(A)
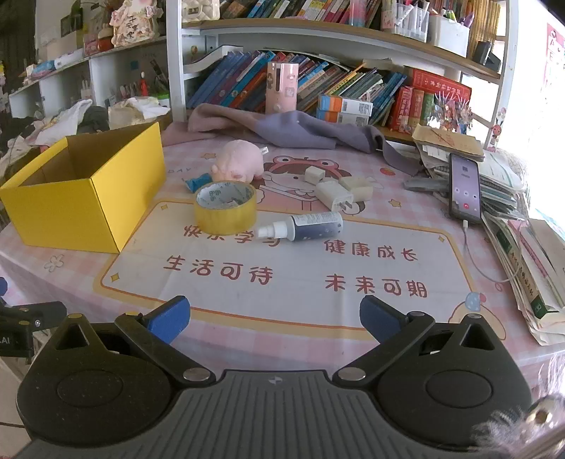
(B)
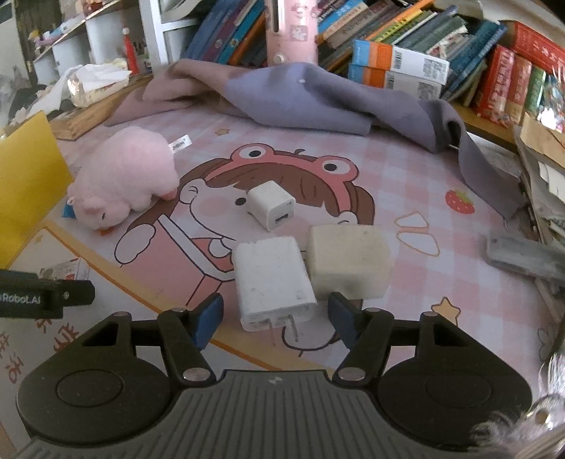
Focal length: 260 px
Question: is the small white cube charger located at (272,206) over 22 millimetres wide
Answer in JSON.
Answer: {"answer": true}

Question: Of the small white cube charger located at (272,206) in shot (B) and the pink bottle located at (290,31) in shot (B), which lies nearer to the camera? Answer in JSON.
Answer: {"answer": "small white cube charger"}

